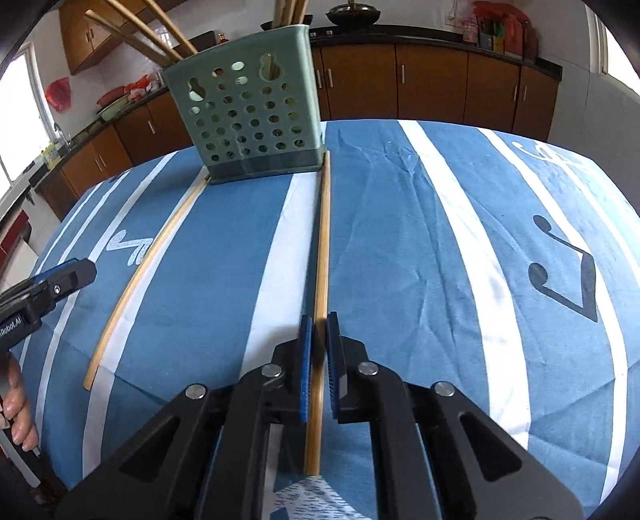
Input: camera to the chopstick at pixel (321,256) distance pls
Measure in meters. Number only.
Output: 0.158
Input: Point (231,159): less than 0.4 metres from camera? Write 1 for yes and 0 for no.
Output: 1
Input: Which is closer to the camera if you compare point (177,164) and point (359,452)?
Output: point (359,452)
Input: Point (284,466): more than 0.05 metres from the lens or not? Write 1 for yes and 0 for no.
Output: 1
